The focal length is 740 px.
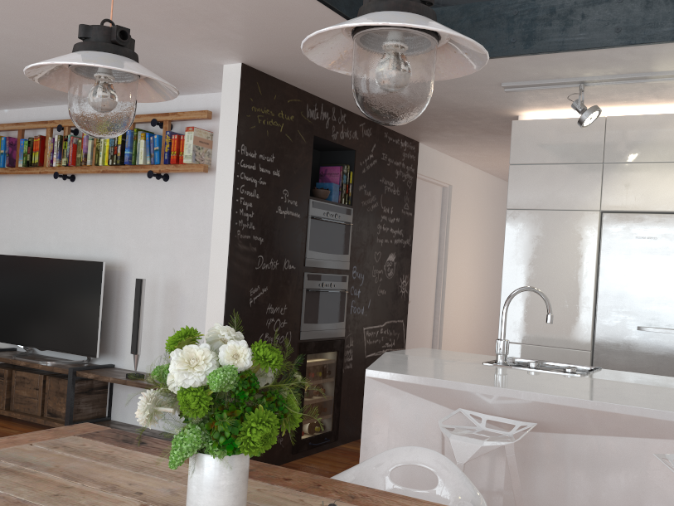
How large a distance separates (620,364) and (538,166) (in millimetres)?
1415

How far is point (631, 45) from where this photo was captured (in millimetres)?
3520

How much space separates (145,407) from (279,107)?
339 centimetres

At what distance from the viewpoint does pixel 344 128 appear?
540cm

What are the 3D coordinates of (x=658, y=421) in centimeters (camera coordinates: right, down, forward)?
(121, 64, 272)

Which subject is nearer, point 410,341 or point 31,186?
point 31,186

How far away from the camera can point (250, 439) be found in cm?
153

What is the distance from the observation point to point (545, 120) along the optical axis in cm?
495

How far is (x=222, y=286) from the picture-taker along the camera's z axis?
14.4 feet

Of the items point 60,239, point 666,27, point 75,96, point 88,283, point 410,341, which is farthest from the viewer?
point 410,341

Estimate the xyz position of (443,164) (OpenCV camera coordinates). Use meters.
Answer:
(1.02, -0.84, 6.98)

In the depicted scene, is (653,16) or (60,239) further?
(60,239)

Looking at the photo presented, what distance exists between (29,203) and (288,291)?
8.73ft

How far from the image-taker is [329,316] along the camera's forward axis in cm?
533

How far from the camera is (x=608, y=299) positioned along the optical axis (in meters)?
4.67

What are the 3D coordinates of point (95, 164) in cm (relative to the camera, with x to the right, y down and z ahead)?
(-179, -66, 556)

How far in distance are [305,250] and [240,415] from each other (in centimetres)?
352

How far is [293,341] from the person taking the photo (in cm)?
497

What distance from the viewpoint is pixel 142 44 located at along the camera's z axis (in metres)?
4.18

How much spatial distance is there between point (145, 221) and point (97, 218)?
51cm

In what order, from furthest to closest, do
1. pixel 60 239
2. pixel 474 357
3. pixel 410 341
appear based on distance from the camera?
pixel 410 341 → pixel 60 239 → pixel 474 357

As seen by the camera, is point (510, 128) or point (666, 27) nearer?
point (666, 27)

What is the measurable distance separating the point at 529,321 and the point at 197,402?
12.3 feet
